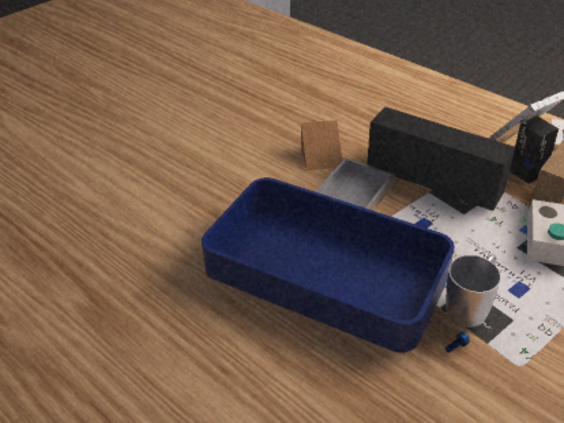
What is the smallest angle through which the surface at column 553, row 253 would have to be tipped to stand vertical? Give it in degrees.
0
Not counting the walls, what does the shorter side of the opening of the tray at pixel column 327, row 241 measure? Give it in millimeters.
185
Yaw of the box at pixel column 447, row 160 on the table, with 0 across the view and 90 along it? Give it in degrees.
33
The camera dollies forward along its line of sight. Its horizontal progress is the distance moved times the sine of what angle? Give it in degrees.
49
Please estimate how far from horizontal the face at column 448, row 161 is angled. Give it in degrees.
90
